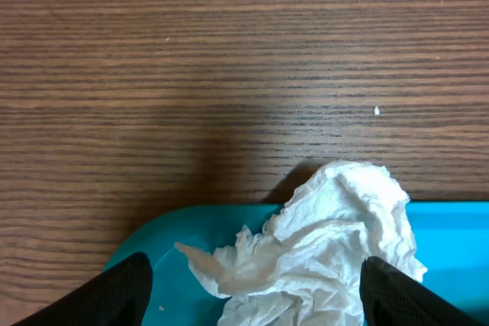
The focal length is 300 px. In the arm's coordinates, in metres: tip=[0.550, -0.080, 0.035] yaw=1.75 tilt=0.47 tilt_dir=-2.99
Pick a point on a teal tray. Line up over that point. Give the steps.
Teal tray: at (481, 239)
Spot straight below the gripper: (254, 261)
Gap right in the picture ~ 0.101 m
Gap up in the picture ~ 0.002 m
Picture right, in the arm's axes = (cos(yaw), sin(yaw)) = (cos(1.75), sin(1.75)) = (-0.178, 0.984)
Picture up, in the arm's axes = (-sin(yaw), cos(yaw)) = (-0.984, -0.178)
Move = gap right * picture right + gap up * picture up = 0.101 * (-0.178, 0.984) + 0.002 * (-0.984, -0.178) = (-0.020, 0.099) m
Target = tip + move = (0.550, -0.080) + (-0.020, 0.099) = (0.530, 0.019) m
Length of the move = sqrt((-0.020)**2 + 0.099**2) = 0.101 m
Lined up before moving (within 0.02 m)? 0.101 >= 0.02, so no
